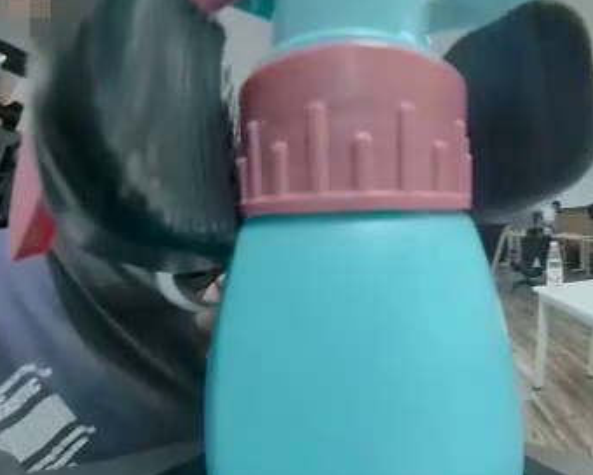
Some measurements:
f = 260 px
[request] Would the collar at pixel (356,151) be more than 100 millimetres from the camera in this shot?
A: Yes B: No
[reply] B
[request] between the spot at (579,385) and the spot at (302,453) which is further from camera
A: the spot at (302,453) B: the spot at (579,385)
[reply] B
[request] Let me know the depth of the spot at (384,297).
A: 50 millimetres B: 177 millimetres C: 94 millimetres D: 335 millimetres
[reply] A
[request] Would the spot at (407,229) be farther from the viewpoint than the spot at (138,336)?
A: No B: Yes
[reply] A
[request] Can you tell if the spot at (367,138) is more than 120 millimetres away from the camera?
A: No B: Yes
[reply] A
[request] How far is the spot at (297,128) from where the picture was taken?
A: 32 millimetres B: 61 millimetres C: 119 millimetres
[reply] B
[request] Checking: how far is the spot at (384,297) from the collar at pixel (356,151)?
A: 20 millimetres B: 51 millimetres C: 32 millimetres
[reply] C
